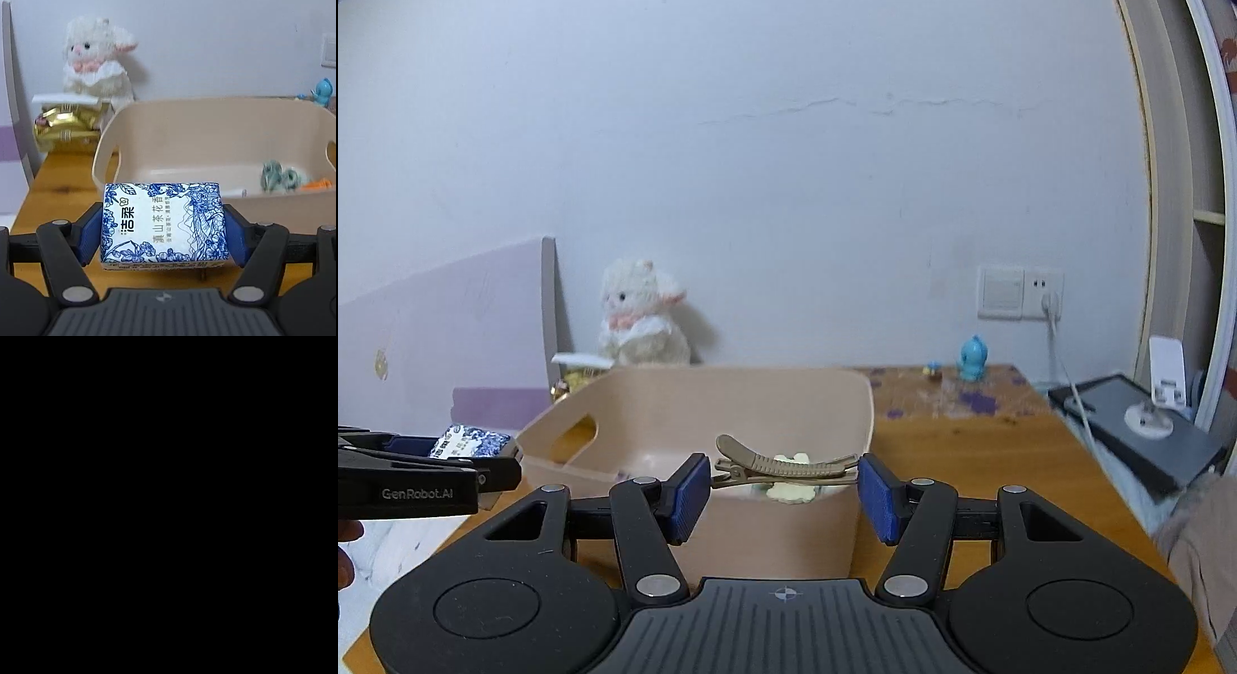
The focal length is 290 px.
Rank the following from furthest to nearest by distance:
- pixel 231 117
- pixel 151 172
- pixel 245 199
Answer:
pixel 151 172, pixel 231 117, pixel 245 199

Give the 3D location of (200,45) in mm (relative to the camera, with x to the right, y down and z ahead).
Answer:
(77, -284, 632)

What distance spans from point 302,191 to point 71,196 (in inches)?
12.54

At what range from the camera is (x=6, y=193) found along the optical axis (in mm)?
681

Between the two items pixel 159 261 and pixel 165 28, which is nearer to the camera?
pixel 159 261

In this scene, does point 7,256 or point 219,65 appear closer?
point 7,256

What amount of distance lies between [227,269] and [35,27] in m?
0.64

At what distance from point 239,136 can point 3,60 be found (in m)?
0.53

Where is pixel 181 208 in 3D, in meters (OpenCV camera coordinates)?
(0.007, 0.020, 0.142)

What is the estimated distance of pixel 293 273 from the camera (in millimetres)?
286

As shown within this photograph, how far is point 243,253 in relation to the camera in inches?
4.25

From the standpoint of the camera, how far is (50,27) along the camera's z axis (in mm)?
577

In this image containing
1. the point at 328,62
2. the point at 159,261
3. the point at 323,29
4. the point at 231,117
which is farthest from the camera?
the point at 328,62

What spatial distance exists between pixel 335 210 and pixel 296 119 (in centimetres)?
19.4

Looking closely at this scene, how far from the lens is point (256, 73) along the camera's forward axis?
0.68 meters

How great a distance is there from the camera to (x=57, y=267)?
7.3 centimetres

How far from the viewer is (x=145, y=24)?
0.60 metres

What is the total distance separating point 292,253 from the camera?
0.09 meters

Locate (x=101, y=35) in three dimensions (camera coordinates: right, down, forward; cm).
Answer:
(-13.1, -25.8, 51.7)

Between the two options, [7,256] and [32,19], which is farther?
[32,19]

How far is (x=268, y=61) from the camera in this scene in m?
0.66

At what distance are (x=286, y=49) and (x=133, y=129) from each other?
48.9 cm

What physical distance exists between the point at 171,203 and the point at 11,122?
1.947 ft
